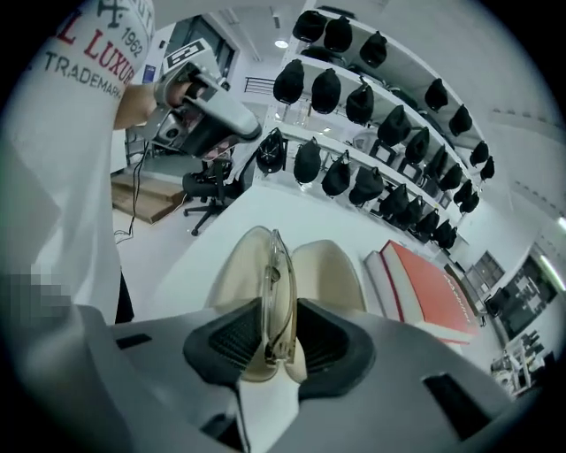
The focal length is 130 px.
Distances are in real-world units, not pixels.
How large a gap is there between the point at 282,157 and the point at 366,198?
557mm

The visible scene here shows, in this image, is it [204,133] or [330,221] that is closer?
[204,133]

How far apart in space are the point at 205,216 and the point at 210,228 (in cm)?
124.2

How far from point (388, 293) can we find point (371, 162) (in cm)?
78.9

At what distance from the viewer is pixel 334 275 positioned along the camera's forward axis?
0.15 m

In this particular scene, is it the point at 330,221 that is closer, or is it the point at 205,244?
the point at 205,244

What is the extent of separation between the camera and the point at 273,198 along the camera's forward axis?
39.2 centimetres

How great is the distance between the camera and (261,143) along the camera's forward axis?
638 millimetres

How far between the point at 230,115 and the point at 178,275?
19.0 centimetres

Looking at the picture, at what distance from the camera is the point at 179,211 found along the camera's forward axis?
131.6 cm

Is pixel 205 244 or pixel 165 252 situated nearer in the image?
pixel 205 244

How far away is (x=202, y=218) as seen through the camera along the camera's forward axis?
1.22 meters

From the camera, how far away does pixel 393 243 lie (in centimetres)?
20.8

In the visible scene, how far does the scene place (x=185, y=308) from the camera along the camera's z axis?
0.11 metres

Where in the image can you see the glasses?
(280, 265)

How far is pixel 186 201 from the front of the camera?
145.4cm

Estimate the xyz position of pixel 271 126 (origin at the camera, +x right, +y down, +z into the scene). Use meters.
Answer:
(-0.065, -0.549, 0.615)

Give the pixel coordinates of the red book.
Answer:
[424, 287]

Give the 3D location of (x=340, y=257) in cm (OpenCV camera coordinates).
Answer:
(6.9, 3.4, 15.4)
